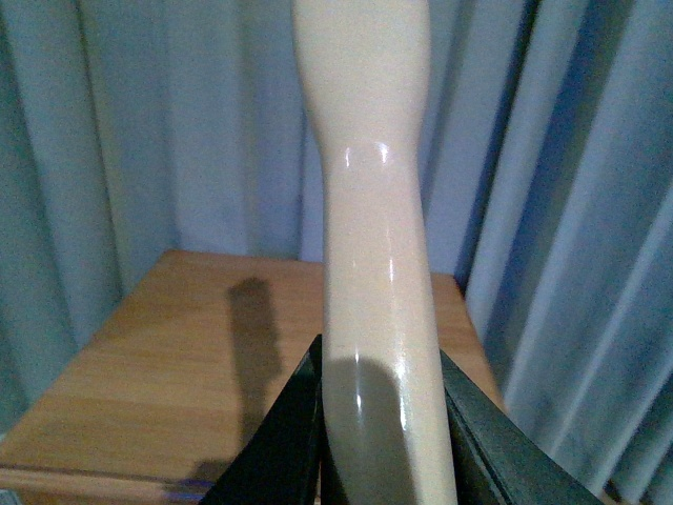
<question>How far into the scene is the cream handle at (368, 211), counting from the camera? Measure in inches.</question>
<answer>3.5 in.</answer>
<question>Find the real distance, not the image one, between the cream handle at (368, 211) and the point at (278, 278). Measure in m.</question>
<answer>0.582 m.</answer>
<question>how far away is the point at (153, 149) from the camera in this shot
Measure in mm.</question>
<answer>605 mm.</answer>
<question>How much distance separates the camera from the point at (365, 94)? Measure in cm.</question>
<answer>9.8 cm.</answer>
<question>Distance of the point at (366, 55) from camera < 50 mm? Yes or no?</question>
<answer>No.</answer>
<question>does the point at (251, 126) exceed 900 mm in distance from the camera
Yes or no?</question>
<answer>No.</answer>
